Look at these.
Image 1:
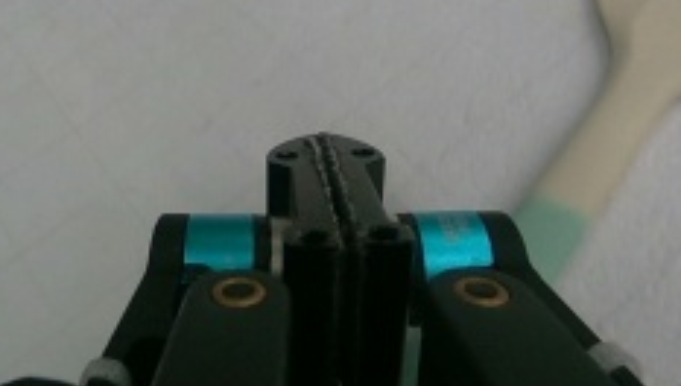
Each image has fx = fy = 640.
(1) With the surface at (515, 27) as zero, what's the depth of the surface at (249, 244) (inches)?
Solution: around -2.2 inches
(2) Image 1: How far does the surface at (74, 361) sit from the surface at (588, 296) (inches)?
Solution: around 3.5 inches
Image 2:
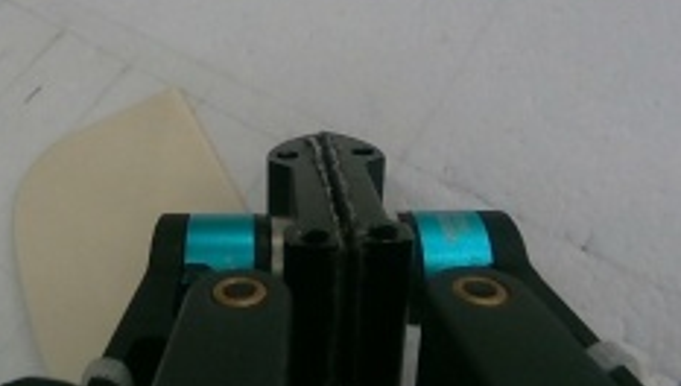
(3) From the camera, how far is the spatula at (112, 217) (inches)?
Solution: around 4.3 inches
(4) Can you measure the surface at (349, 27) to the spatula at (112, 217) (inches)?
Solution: around 2.3 inches
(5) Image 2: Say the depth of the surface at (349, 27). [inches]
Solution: around 5.0 inches
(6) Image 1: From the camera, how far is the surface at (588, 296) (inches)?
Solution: around 4.3 inches
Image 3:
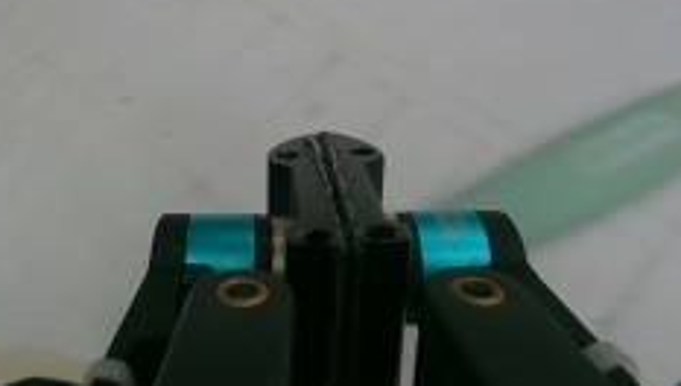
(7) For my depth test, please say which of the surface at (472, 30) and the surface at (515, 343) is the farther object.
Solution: the surface at (472, 30)
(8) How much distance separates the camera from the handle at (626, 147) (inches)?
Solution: around 5.4 inches
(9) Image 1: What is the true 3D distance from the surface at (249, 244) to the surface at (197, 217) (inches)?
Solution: around 0.3 inches
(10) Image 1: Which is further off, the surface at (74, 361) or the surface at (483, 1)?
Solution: the surface at (483, 1)
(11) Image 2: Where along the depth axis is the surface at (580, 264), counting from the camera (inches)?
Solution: around 4.2 inches
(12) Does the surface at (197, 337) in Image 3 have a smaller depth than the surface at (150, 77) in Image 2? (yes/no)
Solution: yes
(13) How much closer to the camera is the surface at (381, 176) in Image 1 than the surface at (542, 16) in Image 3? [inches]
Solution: 2.4 inches
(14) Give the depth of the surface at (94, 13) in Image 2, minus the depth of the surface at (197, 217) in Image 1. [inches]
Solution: 1.7 inches
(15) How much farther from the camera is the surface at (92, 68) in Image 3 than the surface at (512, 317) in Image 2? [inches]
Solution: 3.1 inches
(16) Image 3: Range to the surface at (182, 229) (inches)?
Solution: around 3.2 inches
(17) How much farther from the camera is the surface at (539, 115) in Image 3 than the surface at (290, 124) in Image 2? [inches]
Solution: 1.0 inches
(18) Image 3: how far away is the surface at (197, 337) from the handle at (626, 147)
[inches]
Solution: around 4.3 inches
